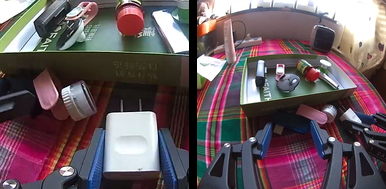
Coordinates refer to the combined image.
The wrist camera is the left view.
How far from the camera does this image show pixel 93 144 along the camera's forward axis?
0.341 feet

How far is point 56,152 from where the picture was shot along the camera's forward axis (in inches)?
5.59

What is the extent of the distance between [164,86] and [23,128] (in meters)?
0.128

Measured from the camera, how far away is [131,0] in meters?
0.184

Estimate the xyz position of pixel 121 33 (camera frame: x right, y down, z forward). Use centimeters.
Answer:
(2.8, -6.6, 20.3)

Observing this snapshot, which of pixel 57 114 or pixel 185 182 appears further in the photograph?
pixel 57 114

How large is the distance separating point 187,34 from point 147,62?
0.263ft

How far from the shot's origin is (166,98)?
14.0cm

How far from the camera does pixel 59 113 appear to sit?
15.1cm

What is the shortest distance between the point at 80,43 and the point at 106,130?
0.416 feet

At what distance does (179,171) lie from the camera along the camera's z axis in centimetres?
7.2

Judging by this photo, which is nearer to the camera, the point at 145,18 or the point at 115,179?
the point at 115,179

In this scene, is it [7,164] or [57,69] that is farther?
[57,69]

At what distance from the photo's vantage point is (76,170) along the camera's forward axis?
82 millimetres

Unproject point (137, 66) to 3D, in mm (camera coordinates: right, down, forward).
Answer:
(31, -21, 138)

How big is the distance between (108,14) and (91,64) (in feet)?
0.381

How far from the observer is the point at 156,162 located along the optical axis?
0.097 meters

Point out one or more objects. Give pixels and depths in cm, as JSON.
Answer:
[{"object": "white plastic wall charger", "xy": [132, 145], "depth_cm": 10.6}]
